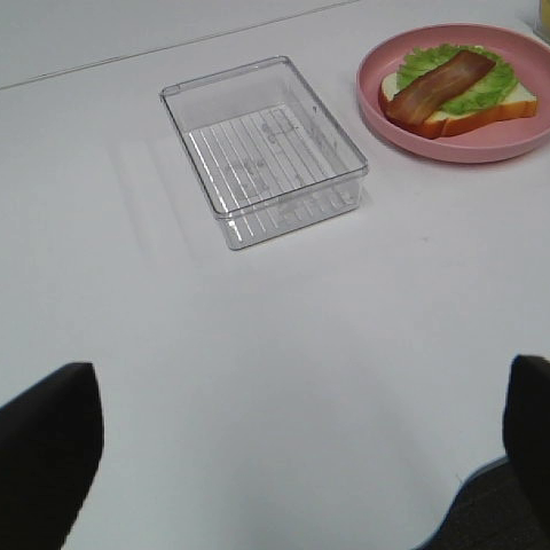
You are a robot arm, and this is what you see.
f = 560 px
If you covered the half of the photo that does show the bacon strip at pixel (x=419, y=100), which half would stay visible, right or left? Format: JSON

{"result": "left"}

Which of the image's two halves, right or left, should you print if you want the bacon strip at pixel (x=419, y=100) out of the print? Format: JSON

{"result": "left"}

